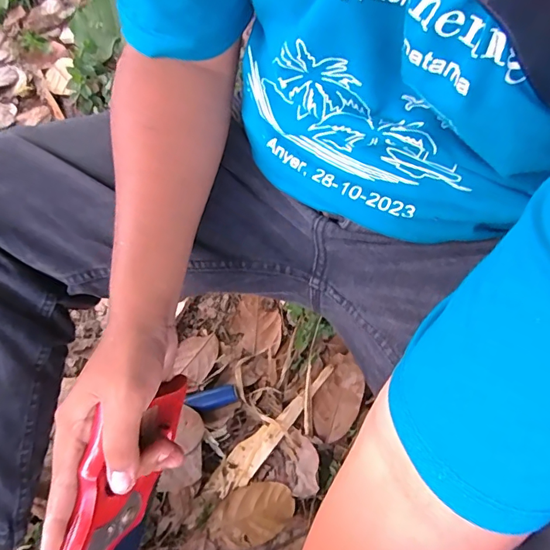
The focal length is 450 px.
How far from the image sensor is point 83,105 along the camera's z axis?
897mm

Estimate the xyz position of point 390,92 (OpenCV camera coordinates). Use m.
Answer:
(0.067, -0.106, 0.261)

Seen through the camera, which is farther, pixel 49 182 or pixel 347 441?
pixel 347 441

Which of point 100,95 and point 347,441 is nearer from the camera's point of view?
point 347,441

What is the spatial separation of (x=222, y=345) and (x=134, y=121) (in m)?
0.371

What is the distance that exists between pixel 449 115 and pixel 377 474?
187 millimetres

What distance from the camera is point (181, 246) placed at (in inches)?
14.48

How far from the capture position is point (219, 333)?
25.75 inches

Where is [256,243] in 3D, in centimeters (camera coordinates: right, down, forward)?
(-1.7, -2.9, 40.3)

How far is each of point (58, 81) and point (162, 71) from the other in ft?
2.488

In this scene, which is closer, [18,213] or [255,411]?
[18,213]

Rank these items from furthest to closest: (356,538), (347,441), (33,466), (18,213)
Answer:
(347,441) → (33,466) → (18,213) → (356,538)

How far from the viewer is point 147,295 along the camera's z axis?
0.338 meters

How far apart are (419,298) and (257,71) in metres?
0.202

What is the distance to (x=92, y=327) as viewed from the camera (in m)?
0.663

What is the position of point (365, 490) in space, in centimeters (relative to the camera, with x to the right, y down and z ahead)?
(4.9, 11.6, 24.3)

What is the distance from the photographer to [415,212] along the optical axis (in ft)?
0.931

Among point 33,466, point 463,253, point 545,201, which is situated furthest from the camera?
point 33,466

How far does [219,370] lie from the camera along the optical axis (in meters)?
0.617

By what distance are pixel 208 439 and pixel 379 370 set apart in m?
0.285

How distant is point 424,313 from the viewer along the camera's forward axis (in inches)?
12.10

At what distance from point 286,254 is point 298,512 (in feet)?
1.075

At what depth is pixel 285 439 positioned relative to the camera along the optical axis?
568mm
